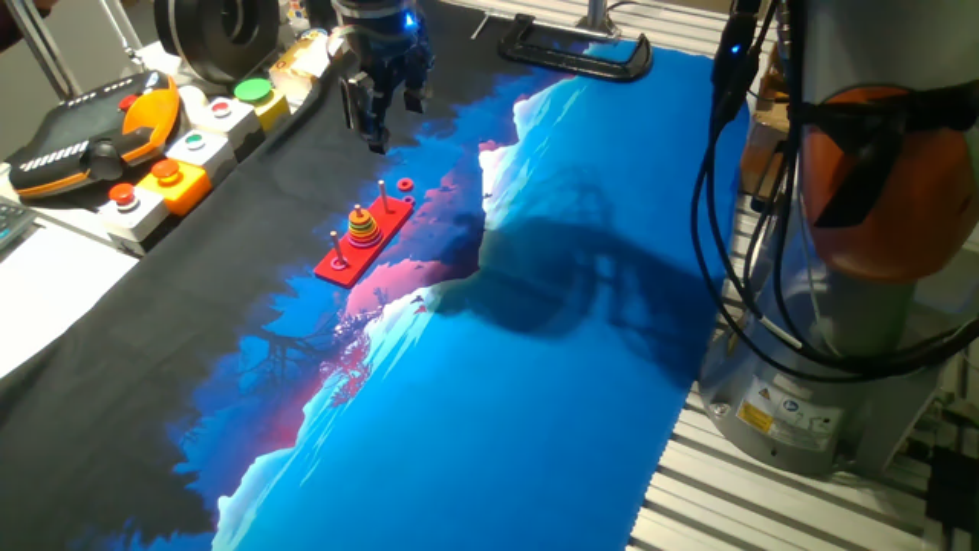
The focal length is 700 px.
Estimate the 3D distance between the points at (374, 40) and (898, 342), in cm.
58.7
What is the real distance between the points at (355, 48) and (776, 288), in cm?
49.2
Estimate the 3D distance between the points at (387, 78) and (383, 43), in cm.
4.8
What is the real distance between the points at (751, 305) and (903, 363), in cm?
14.6
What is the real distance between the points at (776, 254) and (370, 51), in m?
0.462
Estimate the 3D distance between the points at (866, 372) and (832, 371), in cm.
3.0
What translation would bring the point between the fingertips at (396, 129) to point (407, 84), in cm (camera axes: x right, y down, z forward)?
1.3, -5.4, 0.2
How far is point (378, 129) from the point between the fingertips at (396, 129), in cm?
6.0
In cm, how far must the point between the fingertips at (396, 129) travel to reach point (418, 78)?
6.5
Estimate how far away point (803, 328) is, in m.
0.668
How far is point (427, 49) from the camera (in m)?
0.826
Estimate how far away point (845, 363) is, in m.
0.658
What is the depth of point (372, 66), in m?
0.743
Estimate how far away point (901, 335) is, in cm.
65.5
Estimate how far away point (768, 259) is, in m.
0.714
